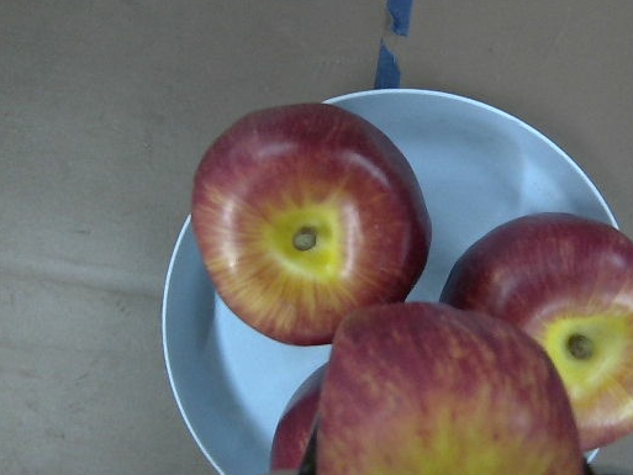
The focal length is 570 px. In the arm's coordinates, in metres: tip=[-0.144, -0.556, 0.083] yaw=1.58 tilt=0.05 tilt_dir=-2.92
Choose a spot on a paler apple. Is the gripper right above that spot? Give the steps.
Paler apple: at (448, 428)
Spot straight below the gripper: (424, 363)
Offset right in the image ≈ 0.000 m
Offset up in the image ≈ 0.025 m (as if seen from straight overhead; perspective puts the point's pixel below the landing spot)
Image right, in the arm's axes = (cos(yaw), sin(yaw)) = (cos(1.58), sin(1.58)) = (-0.009, 1.000)
Image up, in the arm's axes = (-sin(yaw), cos(yaw)) = (-1.000, -0.009)
Move = offset right × image right + offset up × image up = 0.000 × (-0.009, 1.000) + 0.025 × (-1.000, -0.009) = (-0.025, 0.000) m
Target = tip + move = (-0.144, -0.556) + (-0.025, 0.000) = (-0.169, -0.556) m
Distance to move = √((-0.025)² + 0.000²) = 0.025 m
Lined up (within 0.02 m)? 0.025 ≥ 0.02, so no
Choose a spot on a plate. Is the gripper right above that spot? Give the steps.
Plate: at (486, 169)
Spot straight below the gripper: (424, 363)
Offset right in the image ≈ 0.026 m
Offset up in the image ≈ 0.080 m
Image right, in the arm's axes = (cos(yaw), sin(yaw)) = (cos(1.58), sin(1.58)) = (-0.009, 1.000)
Image up, in the arm's axes = (-sin(yaw), cos(yaw)) = (-1.000, -0.009)
Move = offset right × image right + offset up × image up = 0.026 × (-0.009, 1.000) + 0.080 × (-1.000, -0.009) = (-0.080, 0.025) m
Target = tip + move = (-0.144, -0.556) + (-0.080, 0.025) = (-0.224, -0.531) m
Distance to move = √((-0.080)² + 0.025²) = 0.084 m
Lined up (within 0.02 m)? 0.084 ≥ 0.02, so no
